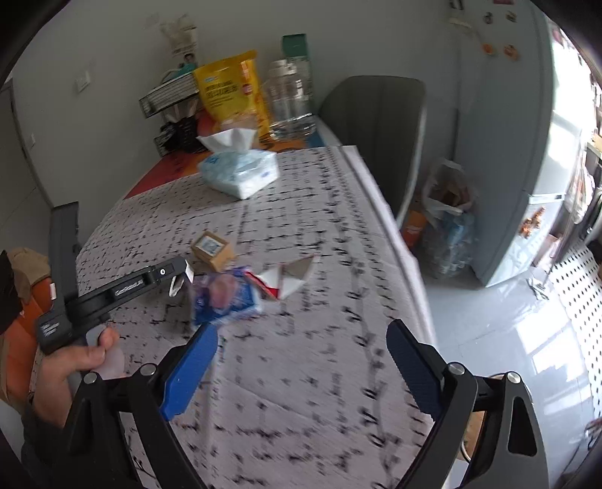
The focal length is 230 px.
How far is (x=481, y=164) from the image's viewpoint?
2.492 feet

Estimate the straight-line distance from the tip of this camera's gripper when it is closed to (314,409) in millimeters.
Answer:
83

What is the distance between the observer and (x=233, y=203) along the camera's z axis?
0.37 m

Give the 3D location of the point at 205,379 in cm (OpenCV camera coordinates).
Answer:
(-8.6, 11.0, 17.6)

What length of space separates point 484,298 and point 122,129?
1994 millimetres

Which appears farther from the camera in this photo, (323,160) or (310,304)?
(323,160)

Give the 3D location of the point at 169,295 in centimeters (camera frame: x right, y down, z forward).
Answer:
(-15.9, 4.5, 24.7)

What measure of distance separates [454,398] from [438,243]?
3.654ft

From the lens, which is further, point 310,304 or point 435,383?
point 310,304

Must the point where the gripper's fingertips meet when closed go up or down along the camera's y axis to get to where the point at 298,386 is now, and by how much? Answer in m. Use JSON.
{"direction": "down", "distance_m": 0.067}

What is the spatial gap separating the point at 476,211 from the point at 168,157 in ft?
4.58

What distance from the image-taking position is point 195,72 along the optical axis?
0.47 meters

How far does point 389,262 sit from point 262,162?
10.27 inches

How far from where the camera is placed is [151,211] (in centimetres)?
42.2

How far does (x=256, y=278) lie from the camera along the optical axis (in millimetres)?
224

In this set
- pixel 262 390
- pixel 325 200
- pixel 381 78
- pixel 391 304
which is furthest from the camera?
pixel 381 78

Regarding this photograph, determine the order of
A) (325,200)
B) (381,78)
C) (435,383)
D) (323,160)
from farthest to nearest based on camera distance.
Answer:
1. (381,78)
2. (323,160)
3. (325,200)
4. (435,383)

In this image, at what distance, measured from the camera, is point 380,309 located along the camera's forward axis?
203 millimetres

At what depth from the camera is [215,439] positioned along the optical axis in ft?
0.45

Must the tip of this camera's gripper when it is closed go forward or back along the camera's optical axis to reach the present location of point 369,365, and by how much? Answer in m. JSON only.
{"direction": "forward", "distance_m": 0.040}

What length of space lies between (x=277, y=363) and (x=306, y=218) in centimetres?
19.5

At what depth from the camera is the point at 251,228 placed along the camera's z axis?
315 millimetres

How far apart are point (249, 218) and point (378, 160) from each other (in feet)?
2.04

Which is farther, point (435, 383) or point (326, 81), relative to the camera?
point (326, 81)

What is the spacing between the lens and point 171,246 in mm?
319

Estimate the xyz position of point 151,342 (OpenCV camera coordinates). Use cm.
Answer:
(-16.6, 9.4, 20.7)

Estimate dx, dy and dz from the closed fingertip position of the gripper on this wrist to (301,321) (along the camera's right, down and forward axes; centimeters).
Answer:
(0.0, 2.1, 7.8)
